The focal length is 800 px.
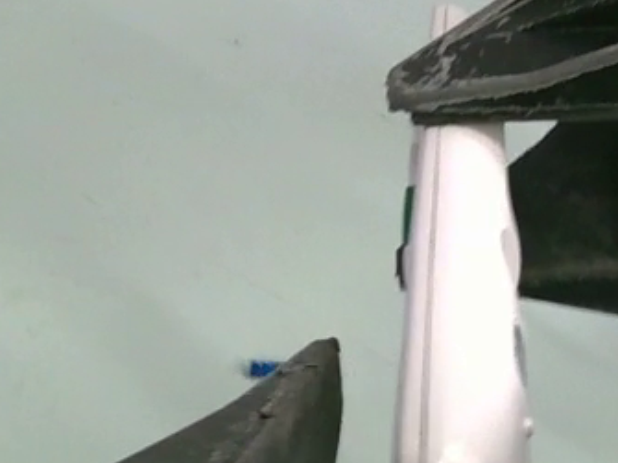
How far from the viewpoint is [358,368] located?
51.6 cm

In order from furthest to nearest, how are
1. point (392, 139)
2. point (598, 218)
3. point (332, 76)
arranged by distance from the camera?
point (332, 76) → point (392, 139) → point (598, 218)

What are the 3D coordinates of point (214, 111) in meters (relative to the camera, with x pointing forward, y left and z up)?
(0.664, 0.069, 0.094)

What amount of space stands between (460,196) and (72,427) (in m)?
0.392

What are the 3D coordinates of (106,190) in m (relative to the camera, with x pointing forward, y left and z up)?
(0.600, 0.135, 0.028)

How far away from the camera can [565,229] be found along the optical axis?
0.196 m

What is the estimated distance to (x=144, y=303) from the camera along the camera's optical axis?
539 millimetres

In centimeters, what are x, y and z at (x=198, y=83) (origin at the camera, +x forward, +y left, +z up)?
(68.5, 8.4, 11.9)

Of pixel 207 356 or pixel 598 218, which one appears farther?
pixel 207 356

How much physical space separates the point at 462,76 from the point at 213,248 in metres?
0.429

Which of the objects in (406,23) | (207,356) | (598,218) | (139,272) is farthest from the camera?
(406,23)

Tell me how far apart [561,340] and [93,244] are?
0.322m

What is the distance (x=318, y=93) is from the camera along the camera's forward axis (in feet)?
2.265

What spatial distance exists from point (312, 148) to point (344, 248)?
10.4 centimetres

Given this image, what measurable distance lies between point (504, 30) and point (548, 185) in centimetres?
5.8

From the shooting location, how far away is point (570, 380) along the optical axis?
0.520 meters

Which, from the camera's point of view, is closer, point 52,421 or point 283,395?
point 283,395

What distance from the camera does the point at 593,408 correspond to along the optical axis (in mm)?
505

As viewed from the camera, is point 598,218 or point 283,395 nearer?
point 283,395

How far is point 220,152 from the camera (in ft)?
2.079

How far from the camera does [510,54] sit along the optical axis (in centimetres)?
15.9

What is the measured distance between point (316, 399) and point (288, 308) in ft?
1.386

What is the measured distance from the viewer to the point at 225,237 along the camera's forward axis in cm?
57.9
